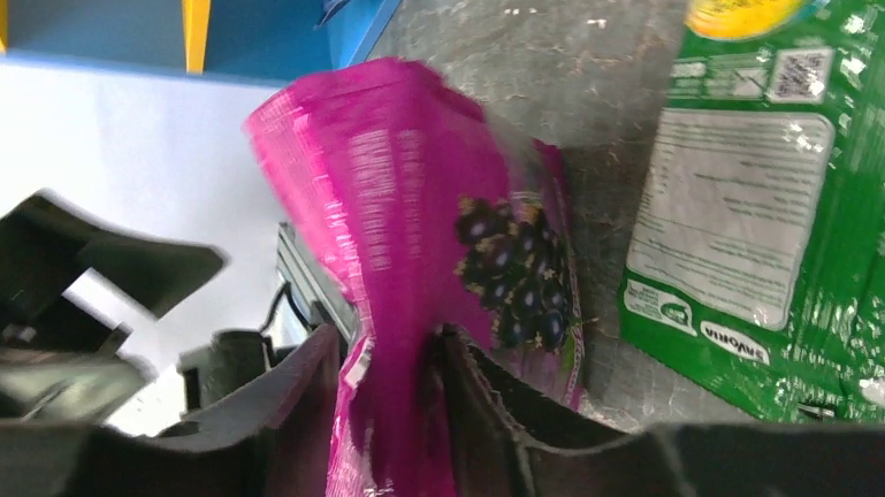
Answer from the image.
> Moving the purple candy bag seen at (419, 189) horizontally to reach the green bag seen at (754, 284): right or left?
right
> When the purple candy bag seen at (419, 189) is moved to the green bag seen at (754, 284), is the motion up or down in the image?
down
